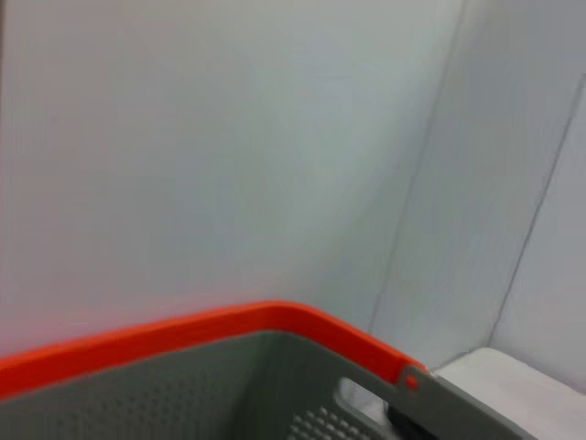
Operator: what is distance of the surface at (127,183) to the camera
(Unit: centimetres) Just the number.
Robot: 34.7
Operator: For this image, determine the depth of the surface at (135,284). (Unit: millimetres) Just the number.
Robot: 376
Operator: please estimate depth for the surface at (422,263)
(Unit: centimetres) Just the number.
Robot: 65.1
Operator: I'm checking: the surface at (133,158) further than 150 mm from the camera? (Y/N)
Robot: Y
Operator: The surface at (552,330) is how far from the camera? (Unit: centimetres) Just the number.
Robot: 84.2
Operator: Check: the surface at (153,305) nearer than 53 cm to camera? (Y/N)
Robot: Y
